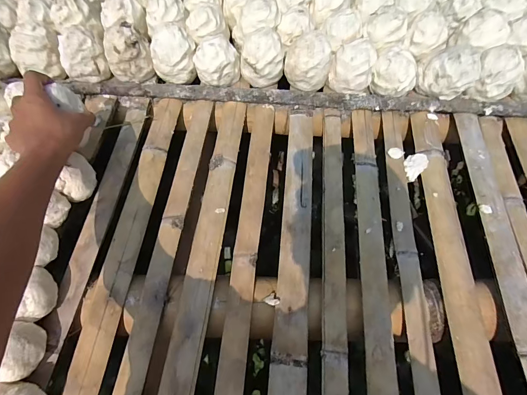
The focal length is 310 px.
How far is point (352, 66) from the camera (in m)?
0.533
